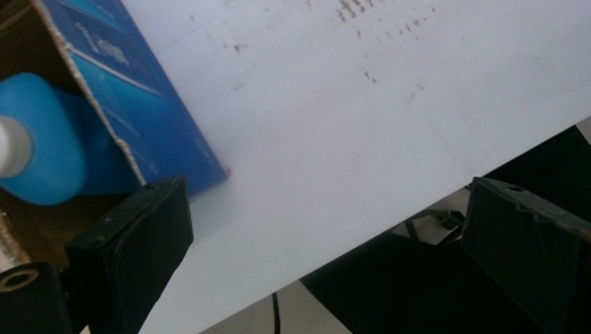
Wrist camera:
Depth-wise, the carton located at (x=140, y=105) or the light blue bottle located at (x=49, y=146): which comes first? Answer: The light blue bottle
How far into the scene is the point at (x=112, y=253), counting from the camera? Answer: 0.060 metres
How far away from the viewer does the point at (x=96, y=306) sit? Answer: 0.062 metres
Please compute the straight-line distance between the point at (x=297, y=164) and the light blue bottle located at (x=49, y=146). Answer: 0.221 metres
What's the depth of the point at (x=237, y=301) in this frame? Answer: 0.353 metres
